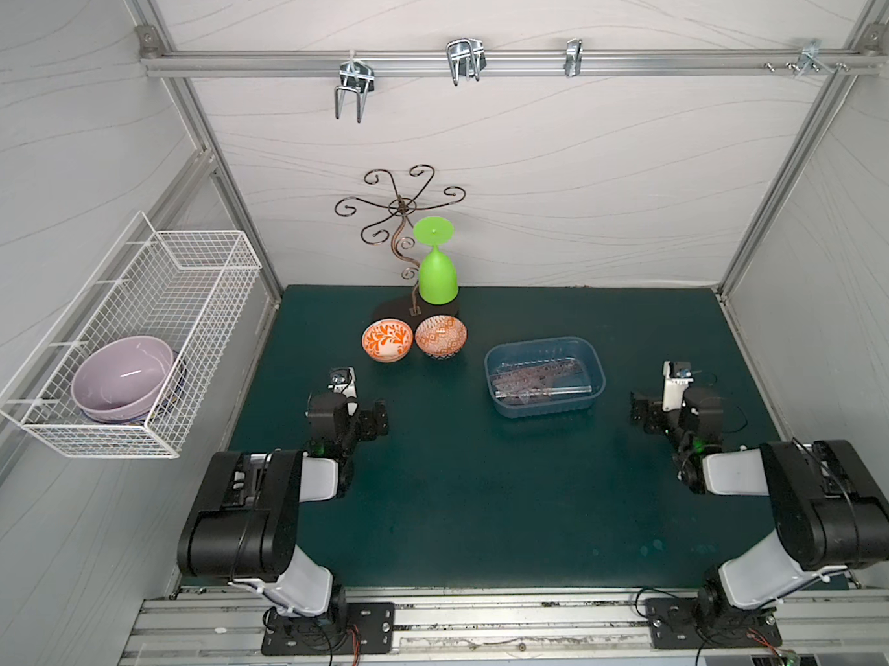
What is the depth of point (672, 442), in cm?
82.1
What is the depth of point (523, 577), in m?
0.816
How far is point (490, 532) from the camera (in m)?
0.851
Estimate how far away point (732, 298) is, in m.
1.267
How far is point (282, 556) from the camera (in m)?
0.474
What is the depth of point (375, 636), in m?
0.744
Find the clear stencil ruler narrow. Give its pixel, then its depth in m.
(509, 375), 1.050 m
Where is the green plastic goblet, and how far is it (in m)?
(438, 285), 0.955 m
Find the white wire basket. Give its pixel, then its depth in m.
(169, 304), 0.771 m
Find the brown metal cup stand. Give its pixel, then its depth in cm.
(375, 236), 87.3 cm
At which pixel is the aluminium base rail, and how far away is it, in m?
(434, 626), 0.764 m
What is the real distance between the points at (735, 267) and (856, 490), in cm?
81.3
